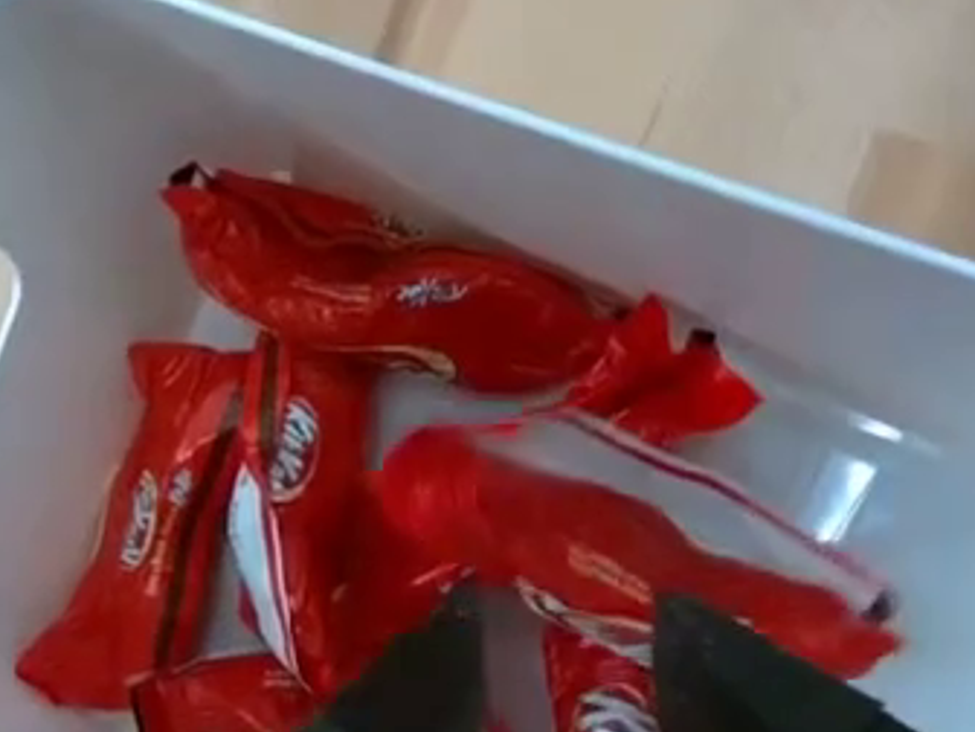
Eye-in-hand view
The remaining forward travel before the fingers are even with the red packet @ (123, 631) is sixty-six millimetres.
To center on the red packet @ (123, 631), the arm must translate left.
